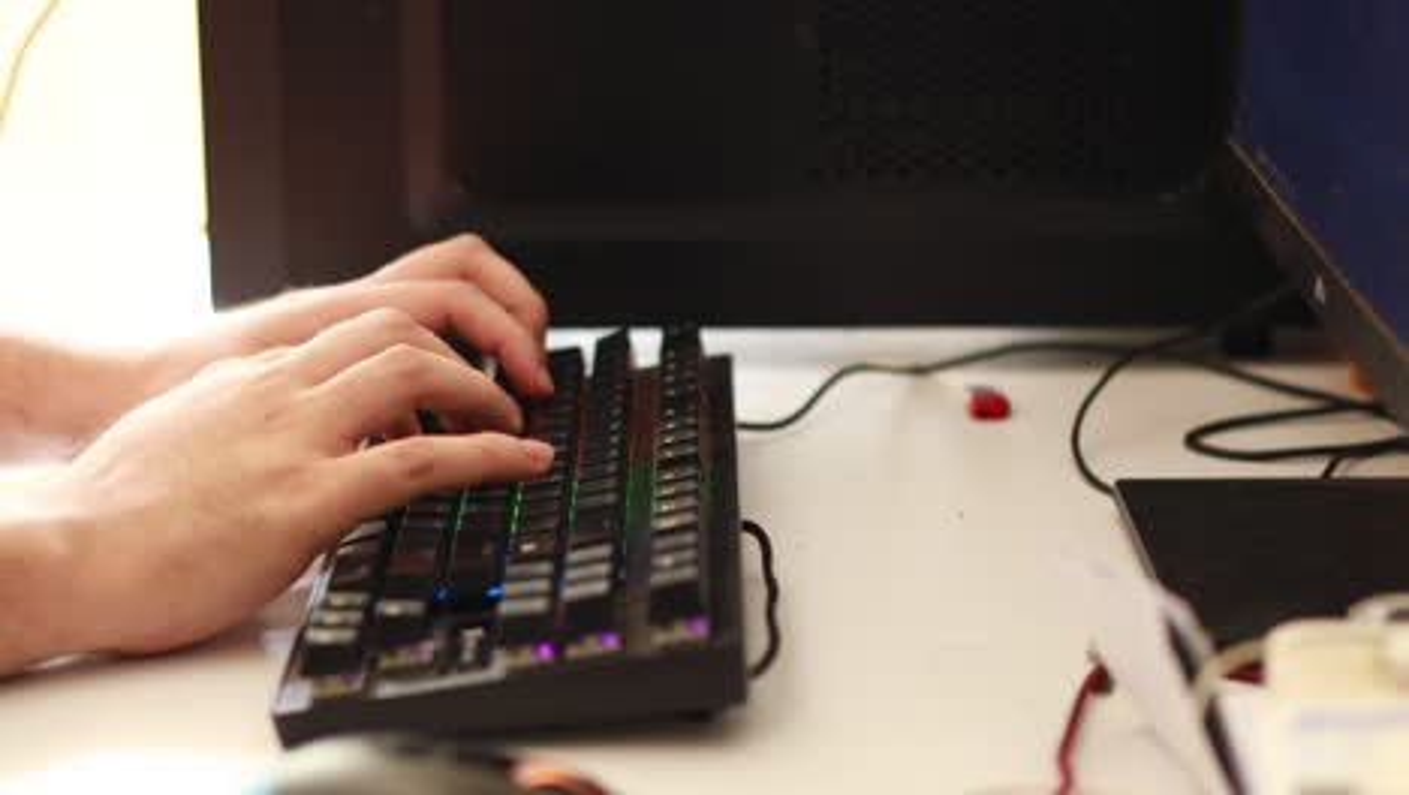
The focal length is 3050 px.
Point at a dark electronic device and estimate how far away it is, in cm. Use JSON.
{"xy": [546, 576], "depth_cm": 100.1}
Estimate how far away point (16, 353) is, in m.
1.218
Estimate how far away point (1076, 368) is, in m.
1.334
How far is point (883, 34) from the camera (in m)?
1.310
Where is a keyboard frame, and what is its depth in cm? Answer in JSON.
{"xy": [573, 682], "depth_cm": 94.4}
